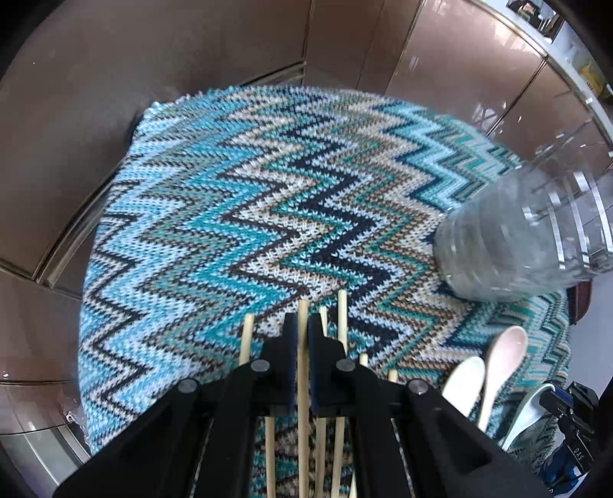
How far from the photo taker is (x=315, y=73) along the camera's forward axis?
0.391 m

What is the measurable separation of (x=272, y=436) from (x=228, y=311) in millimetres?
86

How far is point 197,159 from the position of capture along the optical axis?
174 mm

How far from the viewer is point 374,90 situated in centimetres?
69.3

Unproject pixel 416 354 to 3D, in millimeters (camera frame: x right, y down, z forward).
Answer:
(80, 68, 142)

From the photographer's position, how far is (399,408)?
0.209ft

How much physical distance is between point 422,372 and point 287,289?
114mm

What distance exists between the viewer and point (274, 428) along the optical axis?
118 millimetres

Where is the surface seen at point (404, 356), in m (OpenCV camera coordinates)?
(0.069, 0.068, 0.140)

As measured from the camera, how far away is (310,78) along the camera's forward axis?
0.391m

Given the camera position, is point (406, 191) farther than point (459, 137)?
No

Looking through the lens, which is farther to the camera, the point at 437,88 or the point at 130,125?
the point at 437,88

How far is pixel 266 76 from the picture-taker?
0.992 feet

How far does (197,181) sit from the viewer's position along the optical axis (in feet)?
0.545

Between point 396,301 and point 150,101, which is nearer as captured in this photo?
point 396,301

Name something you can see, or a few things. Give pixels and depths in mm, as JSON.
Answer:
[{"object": "zigzag knit mat", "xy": [229, 214], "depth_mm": 161}]

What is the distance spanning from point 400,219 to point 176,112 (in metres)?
0.248

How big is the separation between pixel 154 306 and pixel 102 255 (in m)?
0.072
